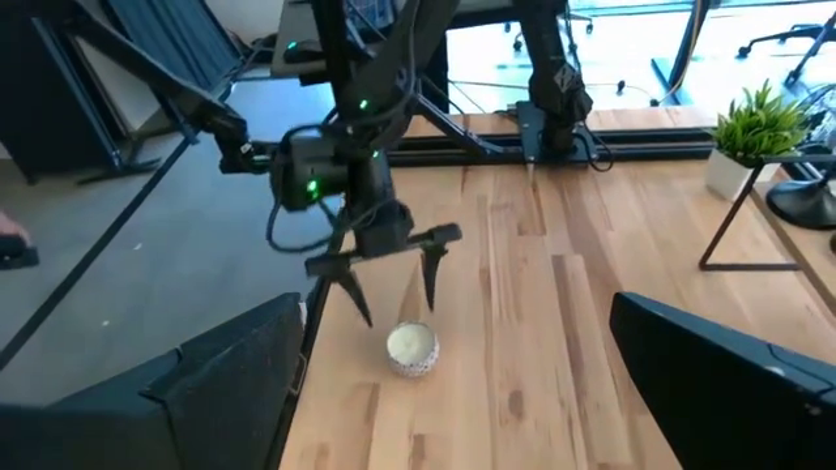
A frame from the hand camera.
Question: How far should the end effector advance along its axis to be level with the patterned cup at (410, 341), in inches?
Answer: 13.1 inches

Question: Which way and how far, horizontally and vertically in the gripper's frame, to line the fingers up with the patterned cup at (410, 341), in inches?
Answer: 1.2 inches left, 9.5 inches down

